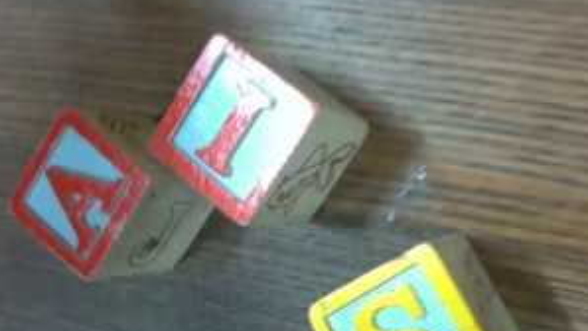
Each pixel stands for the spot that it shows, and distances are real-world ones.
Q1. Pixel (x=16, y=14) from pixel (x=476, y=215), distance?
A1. 14.7 cm

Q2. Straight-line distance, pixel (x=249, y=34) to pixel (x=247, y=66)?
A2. 3.8 cm

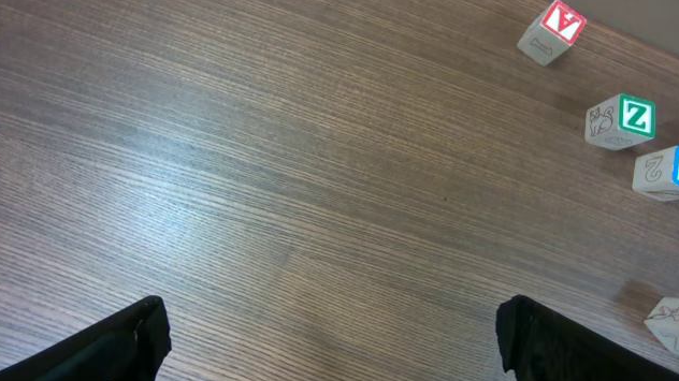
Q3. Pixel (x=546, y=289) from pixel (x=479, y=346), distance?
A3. 6.6 cm

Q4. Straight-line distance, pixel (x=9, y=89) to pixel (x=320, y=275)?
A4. 24.6 cm

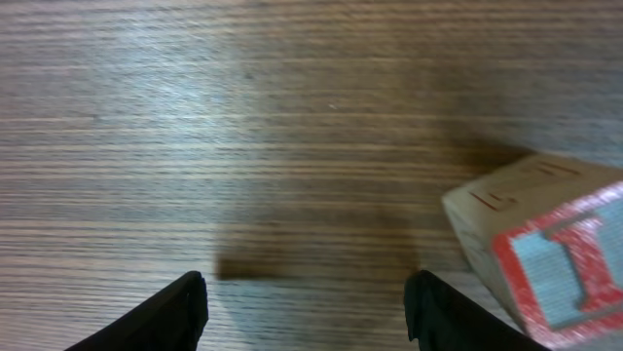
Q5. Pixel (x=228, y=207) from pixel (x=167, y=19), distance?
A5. 5.8 cm

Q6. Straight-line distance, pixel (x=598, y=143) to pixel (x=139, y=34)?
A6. 13.2 cm

